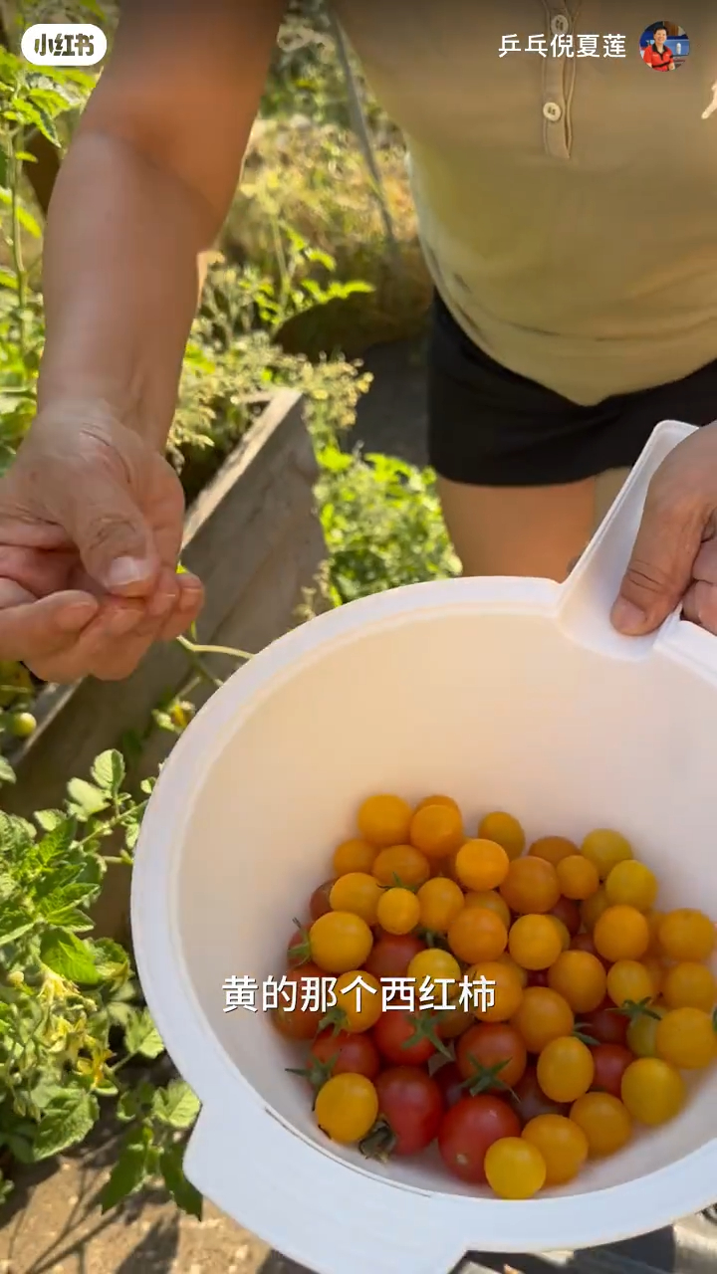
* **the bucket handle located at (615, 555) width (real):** 3.6 centimetres
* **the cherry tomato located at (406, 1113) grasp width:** 2.8 centimetres
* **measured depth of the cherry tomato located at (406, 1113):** 52.1 centimetres
